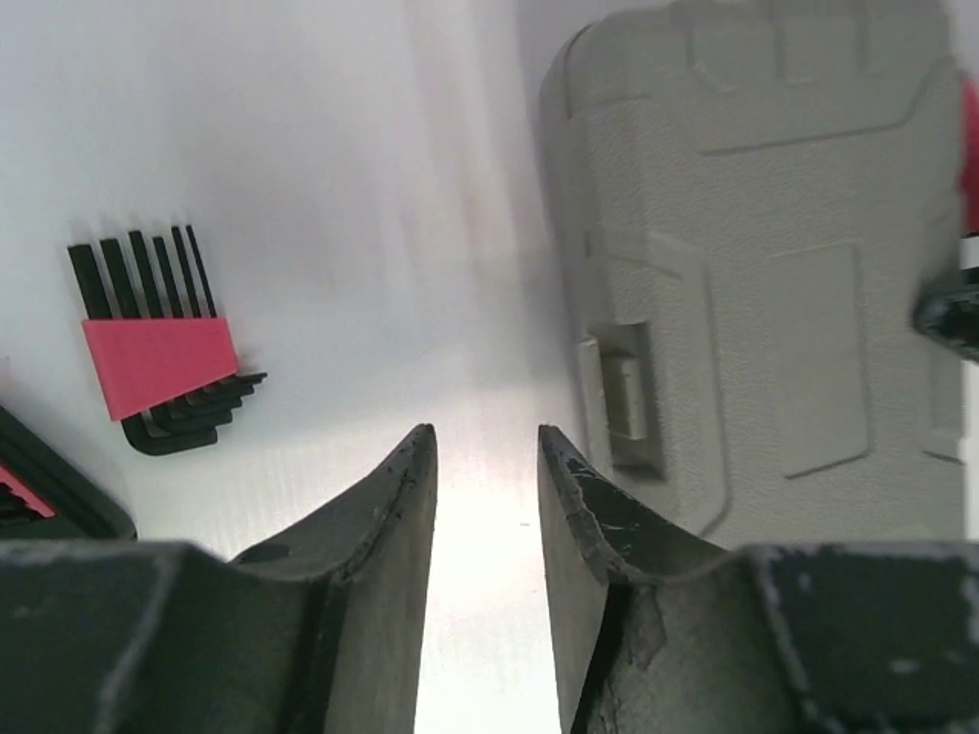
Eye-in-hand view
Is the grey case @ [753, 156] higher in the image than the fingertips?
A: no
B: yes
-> B
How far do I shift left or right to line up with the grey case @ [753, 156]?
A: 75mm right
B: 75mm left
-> A
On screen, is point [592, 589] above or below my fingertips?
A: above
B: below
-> B
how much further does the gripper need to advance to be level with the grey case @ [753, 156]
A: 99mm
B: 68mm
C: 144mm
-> B
